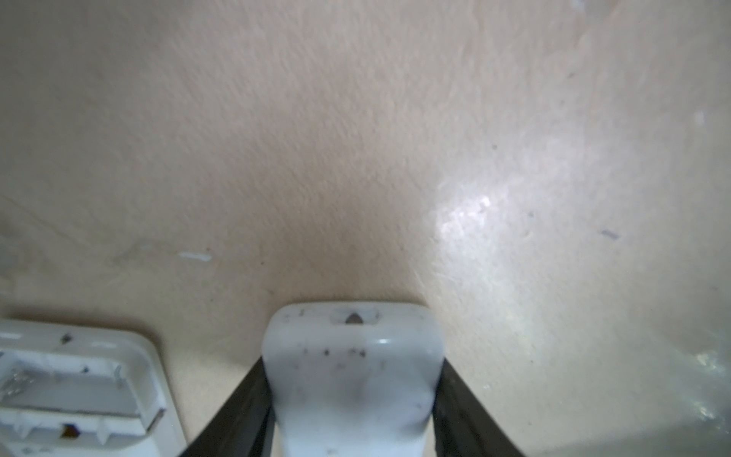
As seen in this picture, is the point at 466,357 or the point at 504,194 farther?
the point at 466,357

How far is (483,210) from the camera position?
6.4 cm

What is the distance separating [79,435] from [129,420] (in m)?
0.016

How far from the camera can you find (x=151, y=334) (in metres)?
0.081

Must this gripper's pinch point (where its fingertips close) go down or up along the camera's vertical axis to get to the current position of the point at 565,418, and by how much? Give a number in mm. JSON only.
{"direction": "down", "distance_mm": 20}

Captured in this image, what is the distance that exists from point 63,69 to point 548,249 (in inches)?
4.64

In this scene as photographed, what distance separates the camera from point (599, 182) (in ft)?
0.201

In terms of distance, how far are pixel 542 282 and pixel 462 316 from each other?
0.024 metres

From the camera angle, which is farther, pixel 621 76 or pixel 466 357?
pixel 466 357

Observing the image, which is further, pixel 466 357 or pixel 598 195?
pixel 466 357

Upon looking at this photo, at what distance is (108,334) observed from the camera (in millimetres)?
78

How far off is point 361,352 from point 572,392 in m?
0.084

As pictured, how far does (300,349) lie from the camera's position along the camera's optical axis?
67 millimetres

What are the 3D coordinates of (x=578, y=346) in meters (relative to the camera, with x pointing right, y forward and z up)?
(0.073, 0.083, -0.038)

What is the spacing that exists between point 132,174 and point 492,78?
8.2 centimetres

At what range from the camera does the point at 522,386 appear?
9.1 centimetres

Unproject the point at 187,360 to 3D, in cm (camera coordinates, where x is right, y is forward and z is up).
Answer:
(-5.4, 8.4, -4.3)

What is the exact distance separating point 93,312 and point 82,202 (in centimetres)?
3.5

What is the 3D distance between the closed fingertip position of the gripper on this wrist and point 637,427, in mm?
115

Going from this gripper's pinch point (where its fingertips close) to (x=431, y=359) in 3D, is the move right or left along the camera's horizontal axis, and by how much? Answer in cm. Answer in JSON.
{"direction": "right", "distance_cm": 2.3}

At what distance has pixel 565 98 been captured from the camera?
0.054 m

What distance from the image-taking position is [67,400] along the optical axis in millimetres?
79

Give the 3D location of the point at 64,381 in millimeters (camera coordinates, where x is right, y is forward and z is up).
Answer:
(-88, 78, -46)

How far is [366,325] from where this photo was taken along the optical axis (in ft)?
0.226

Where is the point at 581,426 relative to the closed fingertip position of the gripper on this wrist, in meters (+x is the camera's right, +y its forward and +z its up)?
(0.091, 0.006, -0.025)
